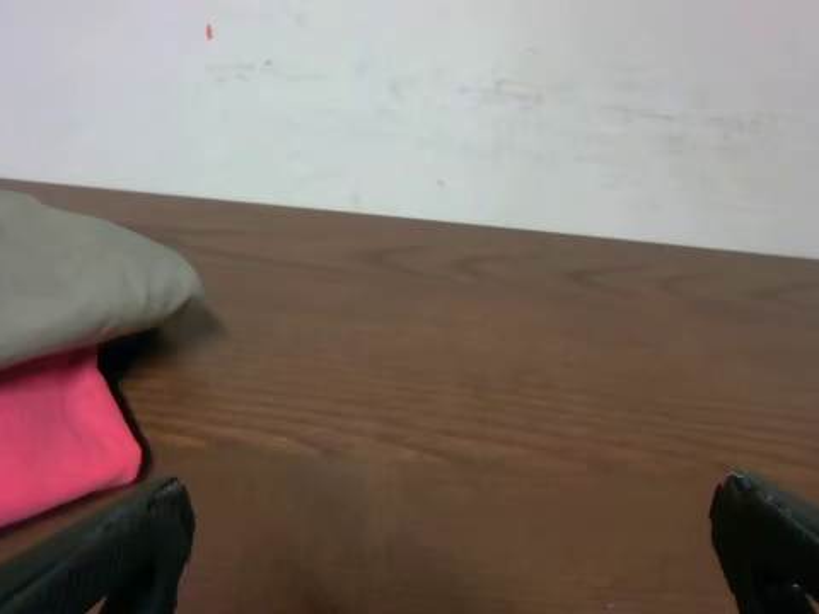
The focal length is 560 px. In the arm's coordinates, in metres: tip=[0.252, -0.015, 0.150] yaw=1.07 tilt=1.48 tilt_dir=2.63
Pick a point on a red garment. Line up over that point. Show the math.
Red garment: pixel (19, 442)
Going straight down, the gripper lands: below the picture
Offset right in the picture ≈ -0.184 m
Offset up in the picture ≈ 0.119 m
Picture right, in the arm's axes = (cos(yaw), sin(yaw)) = (cos(1.07), sin(1.07)) = (0.480, 0.877)
Picture up, in the arm's axes = (-sin(yaw), cos(yaw)) = (-0.877, 0.480)
Move = offset right × picture right + offset up × picture up = -0.184 × (0.480, 0.877) + 0.119 × (-0.877, 0.480) = (-0.193, -0.104) m
New position = tip + move = (0.252, -0.015) + (-0.193, -0.104) = (0.059, -0.119) m
Length of the move = √((-0.193)² + (-0.104)²) = 0.219 m
Lined up already (within 0.02 m)? 0.219 ≥ 0.02, so no
